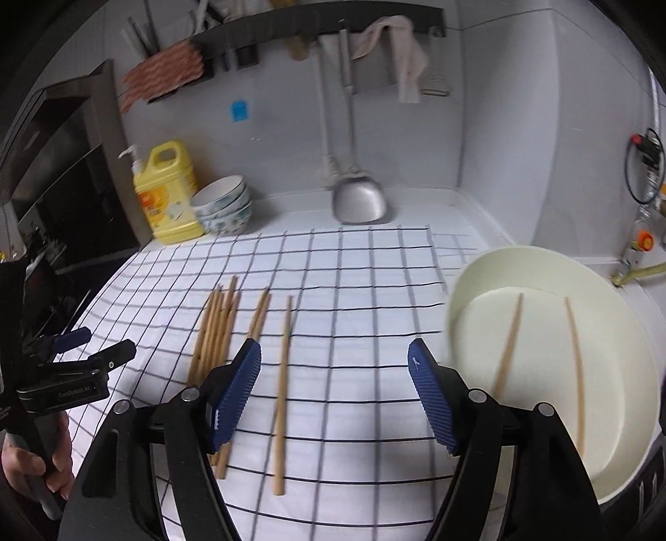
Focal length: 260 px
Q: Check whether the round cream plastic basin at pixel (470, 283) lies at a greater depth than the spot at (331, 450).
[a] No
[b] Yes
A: b
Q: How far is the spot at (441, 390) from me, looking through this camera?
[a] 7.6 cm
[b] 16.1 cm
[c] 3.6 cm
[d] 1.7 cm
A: a
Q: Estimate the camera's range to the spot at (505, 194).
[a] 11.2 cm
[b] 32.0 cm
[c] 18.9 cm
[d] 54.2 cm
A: b
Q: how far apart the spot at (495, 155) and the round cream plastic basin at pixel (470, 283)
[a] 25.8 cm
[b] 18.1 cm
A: a
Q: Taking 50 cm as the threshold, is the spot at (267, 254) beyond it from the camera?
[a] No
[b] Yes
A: a
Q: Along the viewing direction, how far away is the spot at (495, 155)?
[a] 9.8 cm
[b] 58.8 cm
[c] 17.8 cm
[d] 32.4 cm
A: d
